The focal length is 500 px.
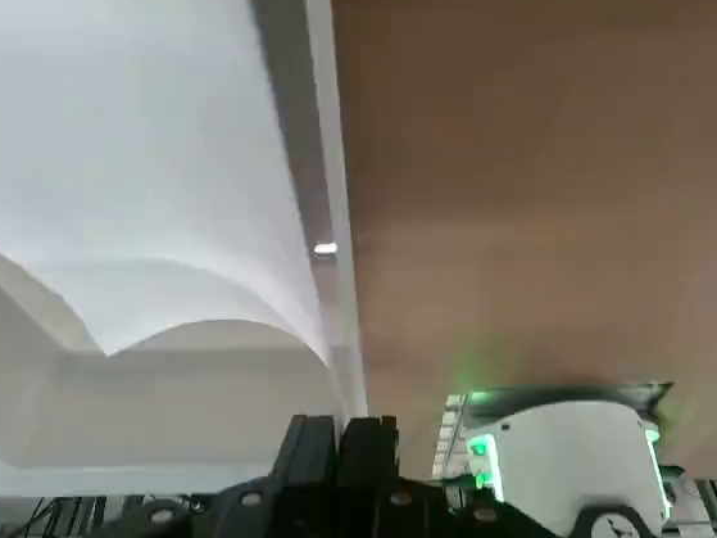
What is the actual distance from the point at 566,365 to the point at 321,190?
0.262 metres

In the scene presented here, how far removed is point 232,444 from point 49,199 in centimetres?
18.5

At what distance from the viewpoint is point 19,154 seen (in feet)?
0.766

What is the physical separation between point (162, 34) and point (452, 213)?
0.155 m

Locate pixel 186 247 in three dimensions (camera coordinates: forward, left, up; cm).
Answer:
(28.3, 9.7, 1.2)

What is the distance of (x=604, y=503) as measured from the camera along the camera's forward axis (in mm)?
370

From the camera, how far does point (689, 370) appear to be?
15.75 inches

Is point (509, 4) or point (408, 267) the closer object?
point (509, 4)

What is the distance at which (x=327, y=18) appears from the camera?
178 millimetres

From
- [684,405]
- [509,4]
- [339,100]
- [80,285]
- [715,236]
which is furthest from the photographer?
[684,405]

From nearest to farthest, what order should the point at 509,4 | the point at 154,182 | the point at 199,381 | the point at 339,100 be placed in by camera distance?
the point at 509,4
the point at 339,100
the point at 154,182
the point at 199,381

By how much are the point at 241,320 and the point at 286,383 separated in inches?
2.31

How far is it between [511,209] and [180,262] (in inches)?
7.46

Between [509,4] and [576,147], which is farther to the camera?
[576,147]

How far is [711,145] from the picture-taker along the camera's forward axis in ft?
0.753

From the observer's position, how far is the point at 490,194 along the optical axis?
25.4cm

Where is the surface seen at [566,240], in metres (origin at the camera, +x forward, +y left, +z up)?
(0.281, -0.119, 0.016)

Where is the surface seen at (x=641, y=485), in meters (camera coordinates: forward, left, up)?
(0.388, -0.231, -0.177)

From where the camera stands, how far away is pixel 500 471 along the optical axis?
422 mm

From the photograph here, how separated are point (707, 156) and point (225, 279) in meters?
0.268

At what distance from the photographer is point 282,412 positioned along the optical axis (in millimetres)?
346

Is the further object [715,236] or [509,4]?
[715,236]

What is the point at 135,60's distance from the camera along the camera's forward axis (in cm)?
19.8
